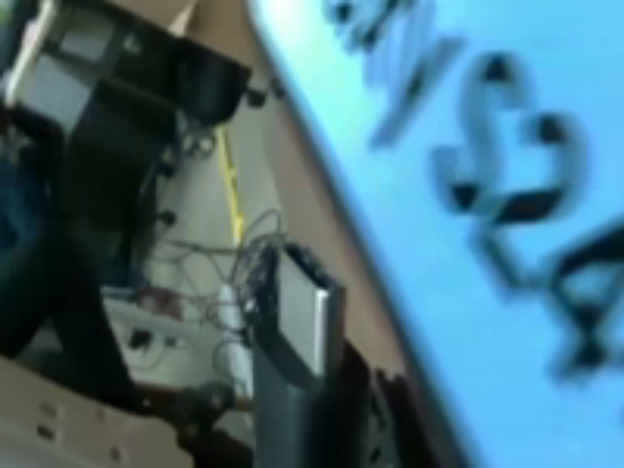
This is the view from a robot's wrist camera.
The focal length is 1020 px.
Q1. what depth is pixel (110, 438) at
A1. 36.6 cm.

Q2. how far pixel (363, 126) from pixel (39, 441)
A2. 30.3 cm.

Q3. Tell me the distance from the viewpoint to pixel (179, 76).
A3. 364.7 cm.

